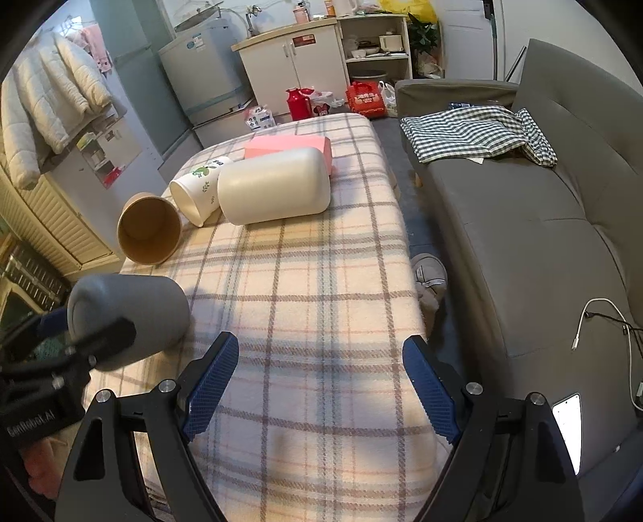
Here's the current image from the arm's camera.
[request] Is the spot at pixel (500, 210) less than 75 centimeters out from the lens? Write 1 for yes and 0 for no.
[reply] 1
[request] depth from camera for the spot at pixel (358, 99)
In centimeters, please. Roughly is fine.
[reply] ~139 centimeters.
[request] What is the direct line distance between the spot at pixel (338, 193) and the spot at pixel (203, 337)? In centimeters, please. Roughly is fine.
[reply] ~21 centimeters.
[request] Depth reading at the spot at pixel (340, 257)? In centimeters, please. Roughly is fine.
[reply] ~22 centimeters.
